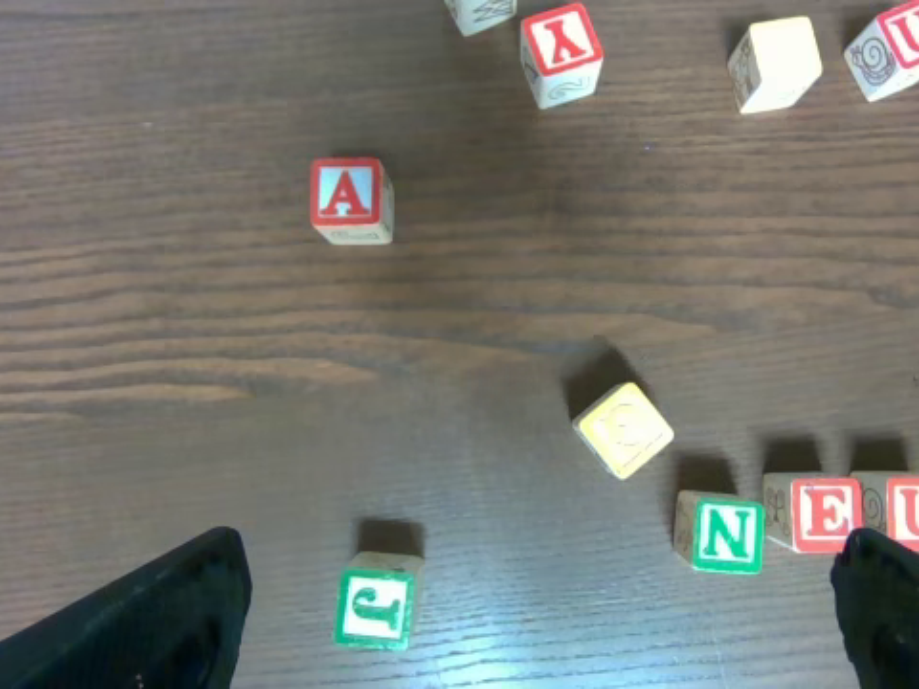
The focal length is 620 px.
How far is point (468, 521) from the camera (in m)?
0.283
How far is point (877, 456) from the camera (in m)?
0.295
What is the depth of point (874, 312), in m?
0.303
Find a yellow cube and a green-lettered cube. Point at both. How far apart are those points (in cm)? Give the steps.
Yellow cube: pixel (623, 429), depth ≈ 26.0 cm
Green-lettered cube: pixel (381, 580), depth ≈ 24.9 cm
Offset across the image ≈ 11.5 cm
Depth offset = 26.0 - 24.9 = 1.1 cm
Straight-line distance = sqrt(offset across the image^2 + depth offset^2) = sqrt(11.5^2 + 1.1^2) = 11.6 cm
